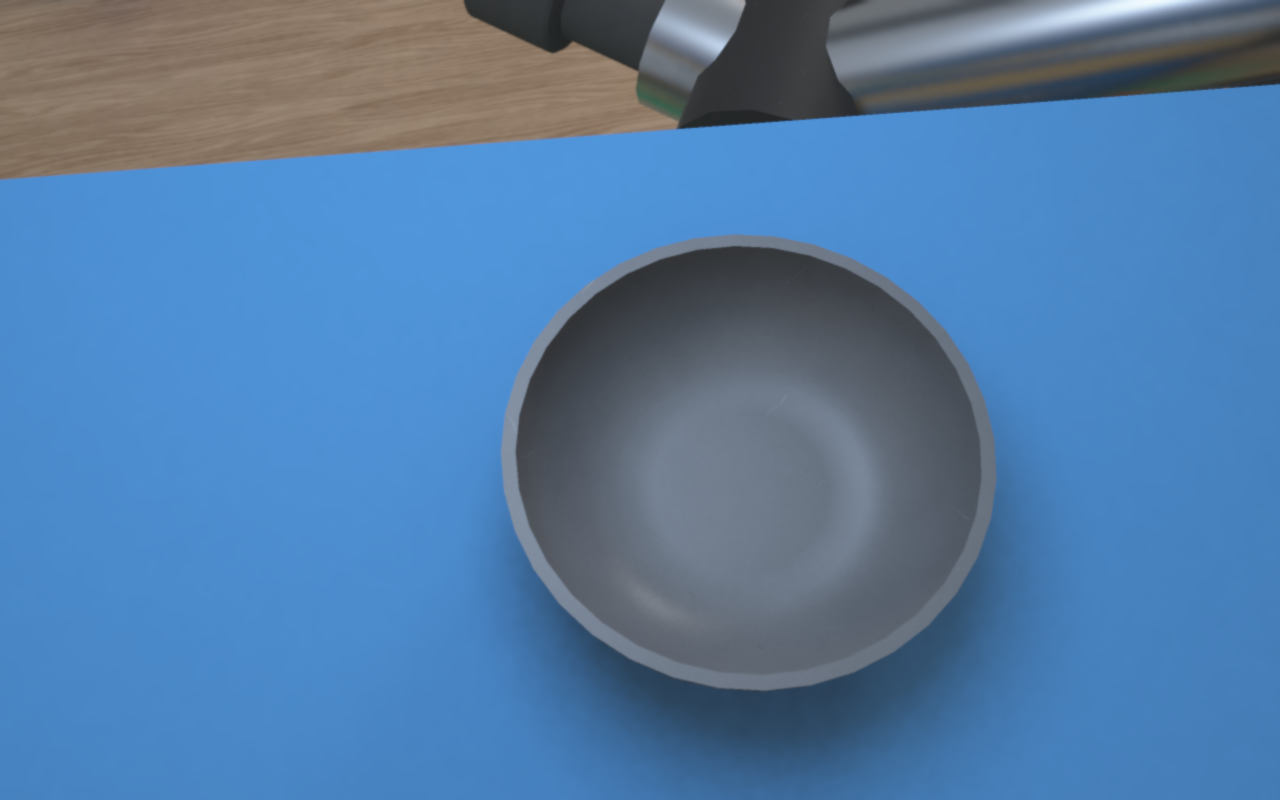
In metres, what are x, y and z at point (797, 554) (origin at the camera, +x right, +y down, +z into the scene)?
(0.034, 0.034, 0.306)

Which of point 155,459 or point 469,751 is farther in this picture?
point 155,459

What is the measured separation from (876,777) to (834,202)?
140 mm

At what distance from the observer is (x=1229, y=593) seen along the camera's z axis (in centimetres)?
30.7

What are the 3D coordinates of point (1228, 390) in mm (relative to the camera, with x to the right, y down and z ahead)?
(137, -2, 328)

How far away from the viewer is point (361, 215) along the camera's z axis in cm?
34.8

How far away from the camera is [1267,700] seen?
0.975 feet

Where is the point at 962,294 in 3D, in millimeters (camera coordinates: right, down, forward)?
(77, -25, 339)

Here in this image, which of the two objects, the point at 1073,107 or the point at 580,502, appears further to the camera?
the point at 1073,107

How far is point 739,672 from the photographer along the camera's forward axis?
27.9 centimetres

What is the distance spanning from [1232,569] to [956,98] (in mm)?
387

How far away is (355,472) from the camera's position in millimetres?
319

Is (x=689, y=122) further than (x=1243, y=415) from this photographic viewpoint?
Yes

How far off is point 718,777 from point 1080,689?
0.260 ft

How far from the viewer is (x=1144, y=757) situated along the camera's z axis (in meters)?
0.292

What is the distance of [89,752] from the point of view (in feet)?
0.957

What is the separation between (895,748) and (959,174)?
14.5 cm

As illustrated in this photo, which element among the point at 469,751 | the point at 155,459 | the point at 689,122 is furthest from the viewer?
the point at 689,122

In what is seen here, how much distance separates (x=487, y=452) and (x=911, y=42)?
40.8 centimetres

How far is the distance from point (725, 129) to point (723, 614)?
0.424ft

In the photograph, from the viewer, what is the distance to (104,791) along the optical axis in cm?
28.8

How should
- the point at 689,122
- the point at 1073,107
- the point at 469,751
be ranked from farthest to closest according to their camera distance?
the point at 689,122 → the point at 1073,107 → the point at 469,751

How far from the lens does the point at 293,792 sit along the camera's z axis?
288 millimetres
